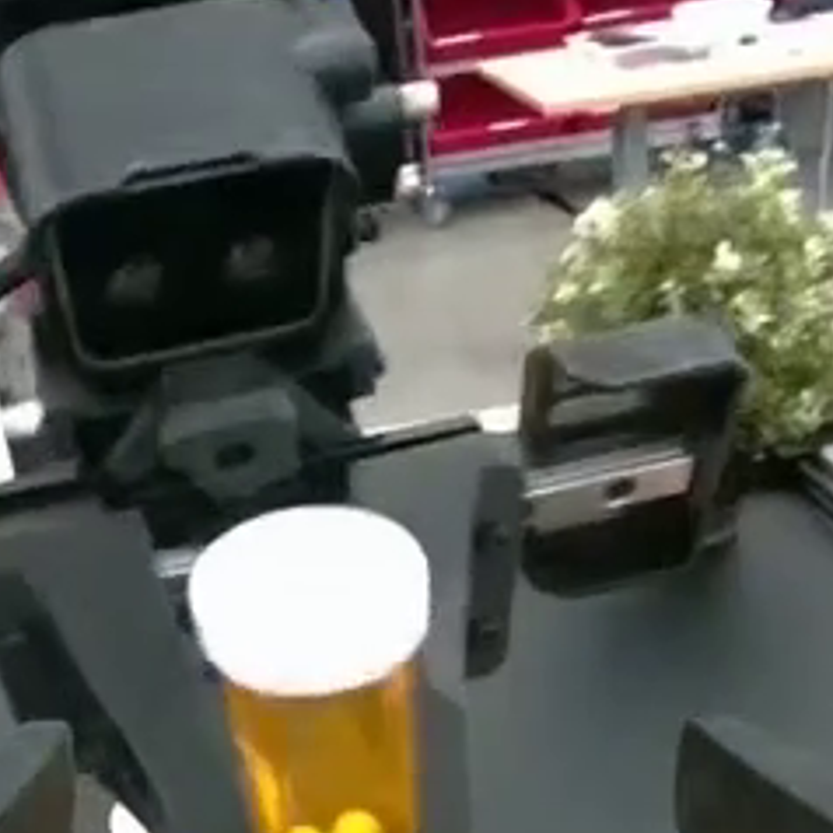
[request] Can the hand, opened 2 in, get around the white cap at x=309, y=582? Format: JSON
[reply] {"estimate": true}
[request] Estimate how far from the lens the white cap at x=309, y=582 is. (in inches) Format: JSON
[reply] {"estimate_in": 5}
